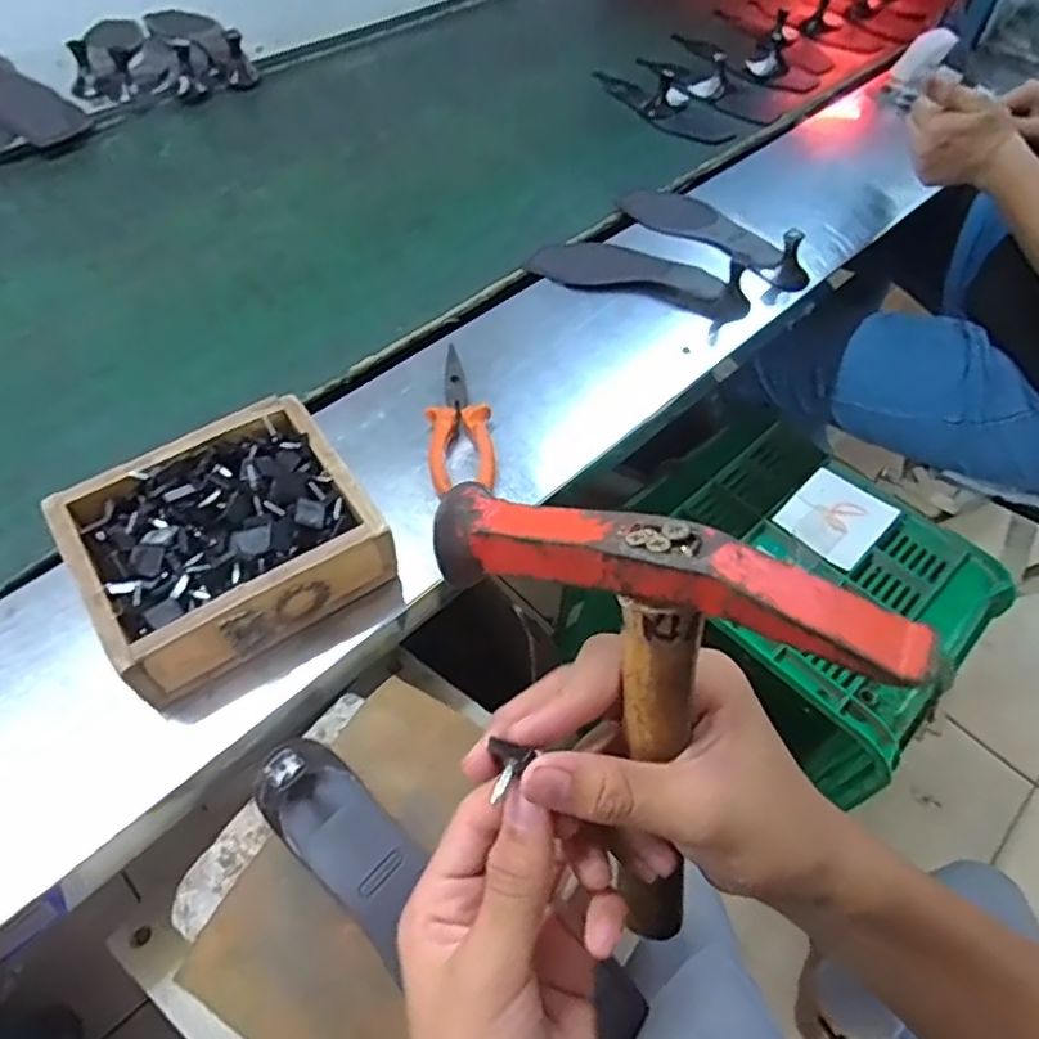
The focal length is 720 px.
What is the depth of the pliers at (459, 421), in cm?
59.8
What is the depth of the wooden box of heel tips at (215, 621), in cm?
49.8
